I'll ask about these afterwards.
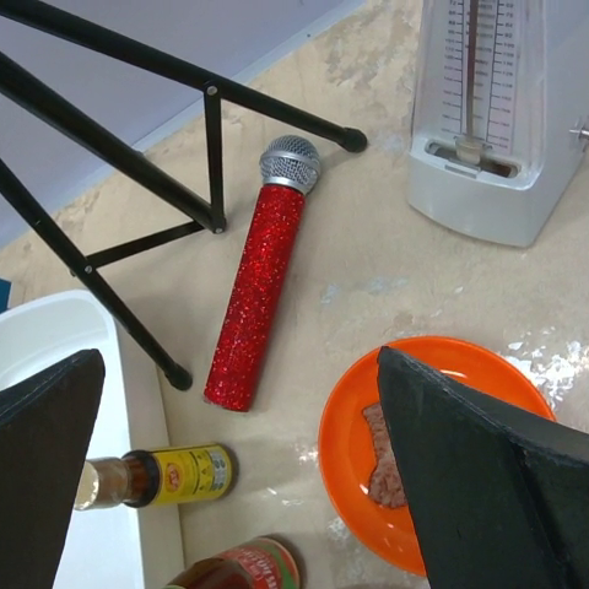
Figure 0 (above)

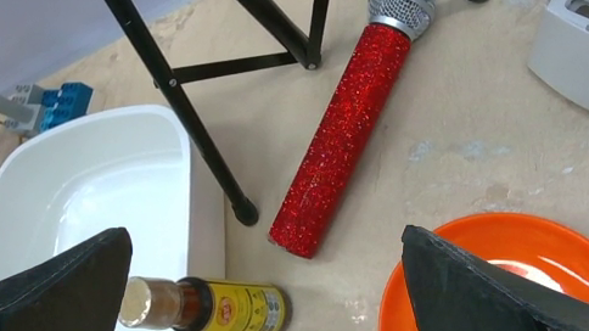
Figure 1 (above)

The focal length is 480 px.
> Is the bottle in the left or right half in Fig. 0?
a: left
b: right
a
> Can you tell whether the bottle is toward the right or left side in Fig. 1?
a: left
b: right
a
